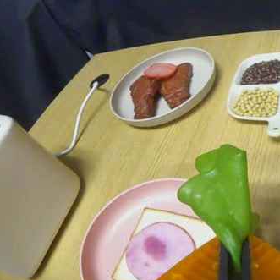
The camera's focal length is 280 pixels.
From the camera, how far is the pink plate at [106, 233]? 12.8 in
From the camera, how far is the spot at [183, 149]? 15.0 in
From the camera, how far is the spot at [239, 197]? 5.4 in
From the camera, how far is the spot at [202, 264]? 4.4 in
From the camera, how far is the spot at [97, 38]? 40.8 in
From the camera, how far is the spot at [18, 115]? 42.5 in
